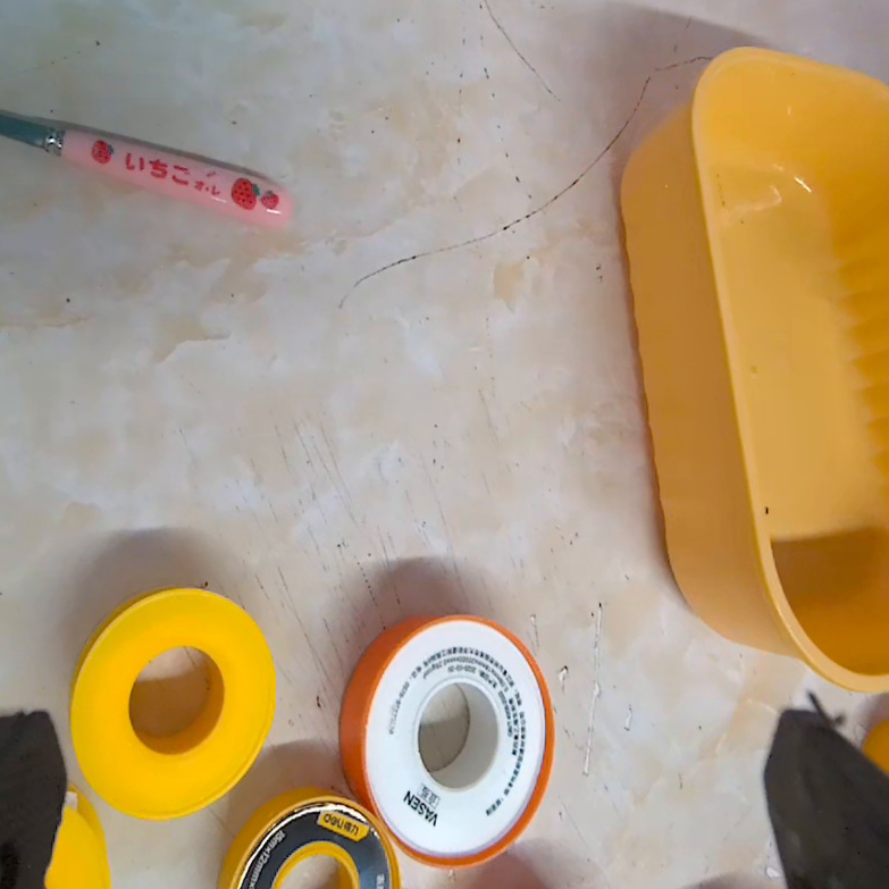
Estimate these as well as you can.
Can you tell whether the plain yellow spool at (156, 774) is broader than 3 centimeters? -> yes
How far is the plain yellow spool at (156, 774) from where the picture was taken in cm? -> Roughly 21.2 centimeters from the viewpoint.
